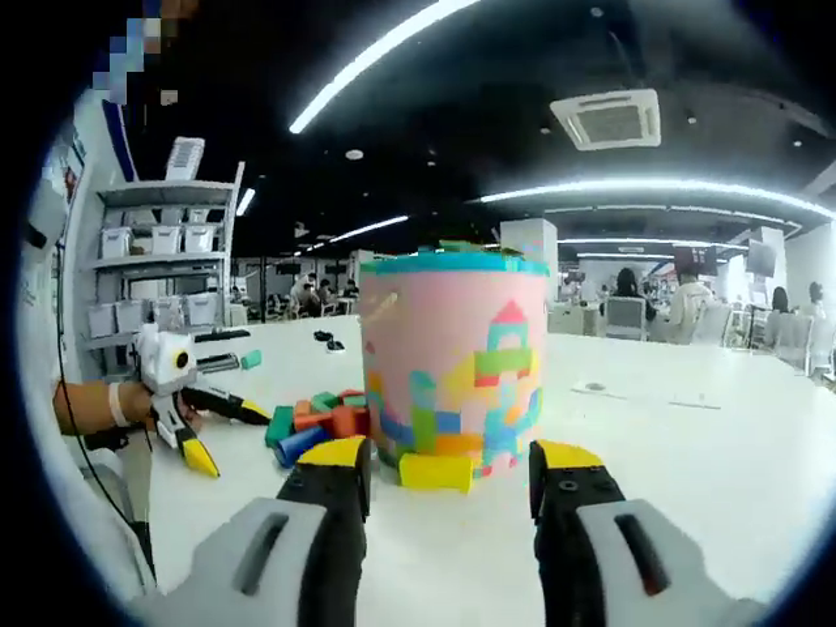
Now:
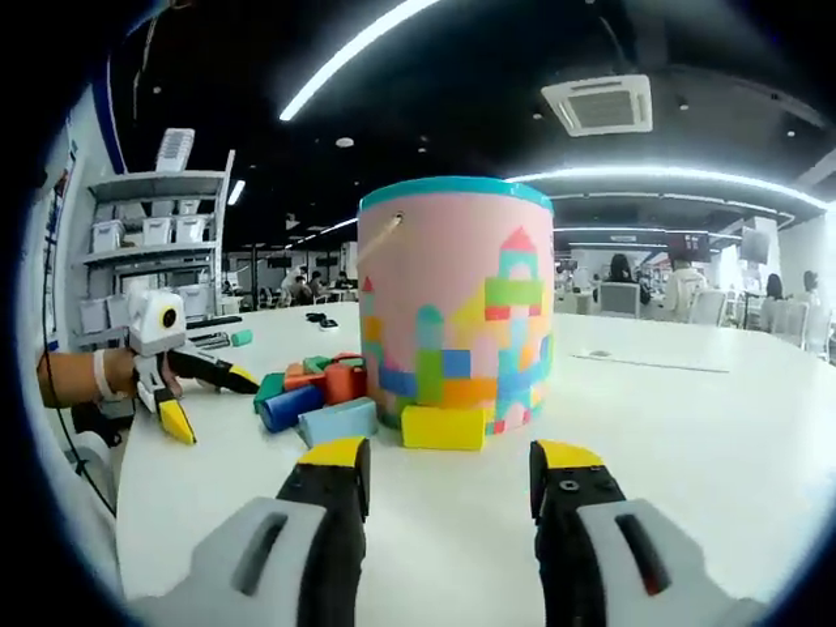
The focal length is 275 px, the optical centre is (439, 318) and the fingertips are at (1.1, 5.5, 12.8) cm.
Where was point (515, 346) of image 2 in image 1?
[502, 406]
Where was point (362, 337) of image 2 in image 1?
[365, 385]
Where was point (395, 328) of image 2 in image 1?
[393, 386]
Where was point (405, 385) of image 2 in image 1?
[403, 436]
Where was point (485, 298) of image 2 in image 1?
[474, 368]
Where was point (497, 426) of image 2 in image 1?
[484, 471]
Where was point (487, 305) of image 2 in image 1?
[477, 374]
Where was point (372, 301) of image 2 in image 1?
[374, 359]
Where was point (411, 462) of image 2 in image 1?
[408, 500]
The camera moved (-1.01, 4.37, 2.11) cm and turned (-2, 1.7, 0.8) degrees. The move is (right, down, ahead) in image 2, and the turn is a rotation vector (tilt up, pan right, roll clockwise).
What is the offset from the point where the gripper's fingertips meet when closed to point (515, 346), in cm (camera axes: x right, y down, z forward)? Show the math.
Same point in image 1: (502, 406)
Lens distortion: too large to triangulate
Depth by eye ≈ 19.7 cm
Right of the camera ≈ 5.6 cm
Down from the camera ≈ 2.1 cm
Offset = (right, down, depth) - fingertips = (5.6, 2.1, 19.7) - (1.1, 5.5, 12.8) = (4.5, -3.4, 6.9) cm
If I closed now, would that point be between the fingertips? no
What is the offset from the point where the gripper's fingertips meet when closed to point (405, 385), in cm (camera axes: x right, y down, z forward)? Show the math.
Same point in image 1: (403, 436)
Lens distortion: too large to triangulate
Depth by eye ≈ 20.3 cm
Right of the camera ≈ -2.6 cm
Down from the camera ≈ 5.1 cm
Offset = (right, down, depth) - fingertips = (-2.6, 5.1, 20.3) - (1.1, 5.5, 12.8) = (-3.7, -0.4, 7.5) cm
If I closed now, would that point be between the fingertips? no
